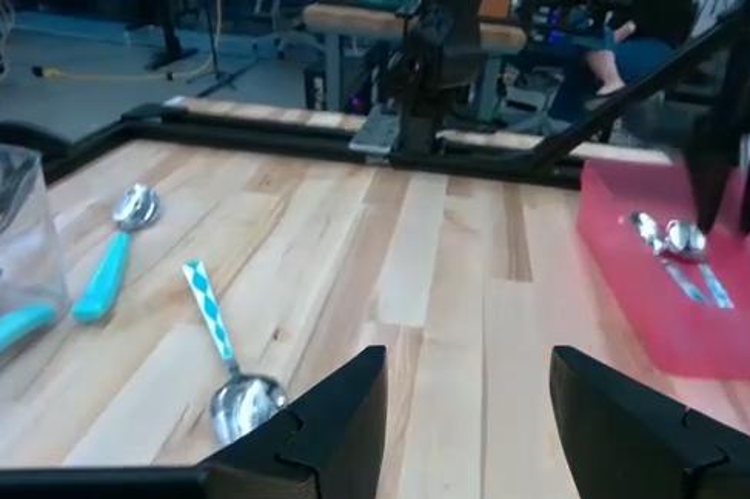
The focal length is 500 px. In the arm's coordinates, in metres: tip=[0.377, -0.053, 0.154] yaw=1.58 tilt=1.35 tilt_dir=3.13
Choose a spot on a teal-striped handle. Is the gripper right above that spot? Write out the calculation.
Teal-striped handle: pixel (20, 322)
Where the gripper would land: below the image
Offset right in the image ≈ -0.255 m
Offset up in the image ≈ 0.170 m
Image right, in the arm's axes = (cos(yaw), sin(yaw)) = (cos(1.58), sin(1.58)) = (-0.009, 1.000)
Image up, in the arm's axes = (-sin(yaw), cos(yaw)) = (-1.000, -0.009)
Move = offset right × image right + offset up × image up = -0.255 × (-0.009, 1.000) + 0.170 × (-1.000, -0.009) = (-0.168, -0.257) m
New position = tip + move = (0.377, -0.053) + (-0.168, -0.257) = (0.209, -0.310) m
Length of the move = √((-0.168)² + (-0.257)²) = 0.307 m
Lined up (within 0.02 m)? 0.307 ≥ 0.02, so no
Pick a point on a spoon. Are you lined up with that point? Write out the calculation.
Spoon: pixel (250, 399)
Where the gripper would land: below the image
Offset right in the image ≈ -0.096 m
Offset up in the image ≈ 0.122 m
Image right, in the arm's axes = (cos(yaw), sin(yaw)) = (cos(1.58), sin(1.58)) = (-0.009, 1.000)
Image up, in the arm's axes = (-sin(yaw), cos(yaw)) = (-1.000, -0.009)
Move = offset right × image right + offset up × image up = -0.096 × (-0.009, 1.000) + 0.122 × (-1.000, -0.009) = (-0.121, -0.097) m
New position = tip + move = (0.377, -0.053) + (-0.121, -0.097) = (0.256, -0.150) m
Length of the move = √((-0.121)² + (-0.097)²) = 0.155 m
Lined up (within 0.02 m)? 0.155 ≥ 0.02, so no
